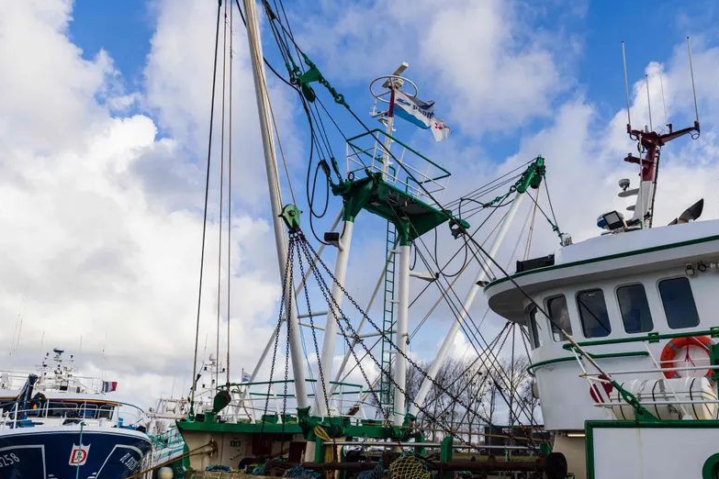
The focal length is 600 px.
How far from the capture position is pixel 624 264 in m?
7.89

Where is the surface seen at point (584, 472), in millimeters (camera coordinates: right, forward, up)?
(3283, 8147, -3387)

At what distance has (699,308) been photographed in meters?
7.52

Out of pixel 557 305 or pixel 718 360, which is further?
pixel 557 305

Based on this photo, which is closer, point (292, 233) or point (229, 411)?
point (292, 233)

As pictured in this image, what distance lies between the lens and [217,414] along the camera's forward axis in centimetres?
1538

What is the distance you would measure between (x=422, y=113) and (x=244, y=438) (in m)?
11.2

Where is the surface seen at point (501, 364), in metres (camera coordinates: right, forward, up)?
(3.34, 13.52, -2.94)

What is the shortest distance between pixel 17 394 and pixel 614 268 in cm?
3264

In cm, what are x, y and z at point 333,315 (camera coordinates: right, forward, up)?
(-61, 1557, -202)

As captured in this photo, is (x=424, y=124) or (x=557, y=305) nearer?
(x=557, y=305)

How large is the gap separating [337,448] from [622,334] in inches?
256

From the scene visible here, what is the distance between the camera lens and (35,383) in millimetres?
31265

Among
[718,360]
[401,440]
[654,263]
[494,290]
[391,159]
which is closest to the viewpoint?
[718,360]

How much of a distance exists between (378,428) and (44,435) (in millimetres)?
12022

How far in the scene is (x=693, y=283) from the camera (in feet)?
24.9

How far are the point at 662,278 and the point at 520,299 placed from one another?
2.48 m

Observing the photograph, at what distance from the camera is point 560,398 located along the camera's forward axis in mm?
8507

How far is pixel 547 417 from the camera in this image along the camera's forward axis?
868 cm

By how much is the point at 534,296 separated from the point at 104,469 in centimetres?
1847

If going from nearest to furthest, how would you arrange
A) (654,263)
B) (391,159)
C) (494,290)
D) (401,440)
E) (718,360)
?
(718,360), (654,263), (494,290), (401,440), (391,159)

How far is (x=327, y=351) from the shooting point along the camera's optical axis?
16633 millimetres

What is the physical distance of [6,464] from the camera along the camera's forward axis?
2136cm
